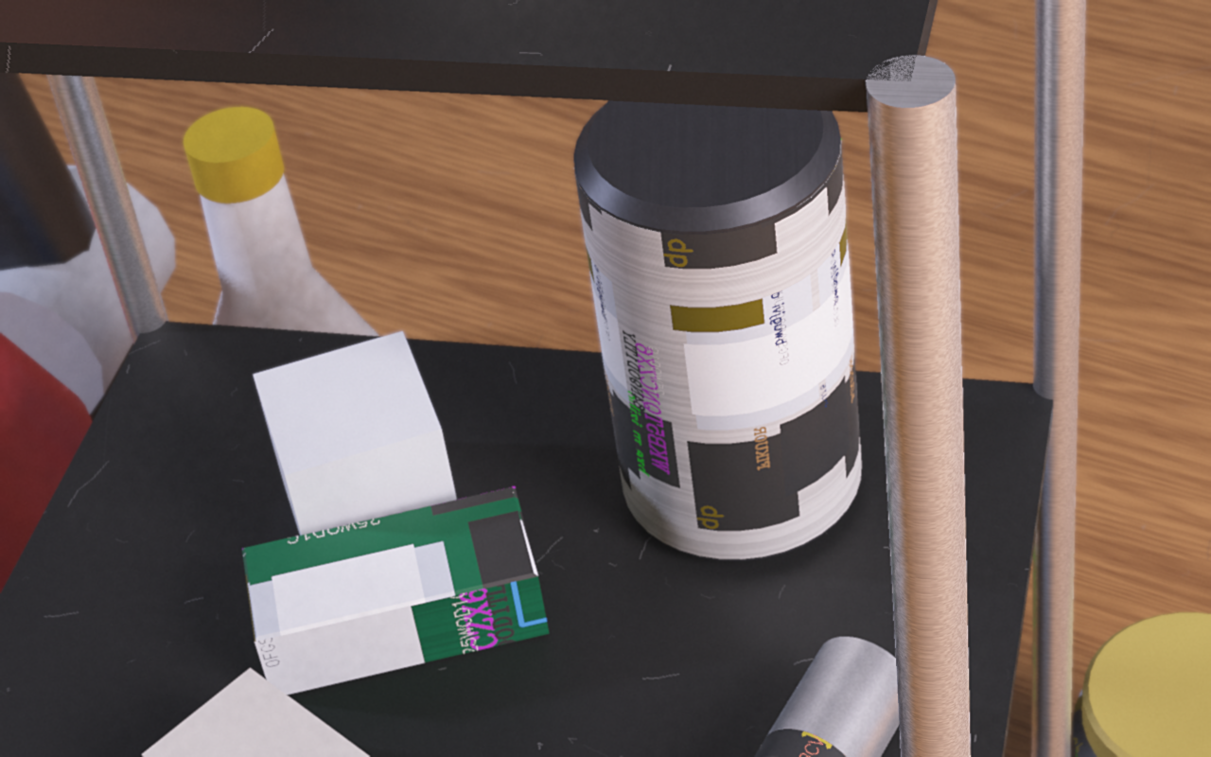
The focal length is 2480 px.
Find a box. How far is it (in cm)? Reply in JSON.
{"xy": [394, 591], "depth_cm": 64.1}
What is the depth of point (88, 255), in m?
1.020
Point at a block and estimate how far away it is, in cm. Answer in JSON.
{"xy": [355, 434], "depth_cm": 65.9}
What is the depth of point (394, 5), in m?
0.381
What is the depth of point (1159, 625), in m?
0.862
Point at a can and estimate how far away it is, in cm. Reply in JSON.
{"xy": [724, 320], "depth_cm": 60.5}
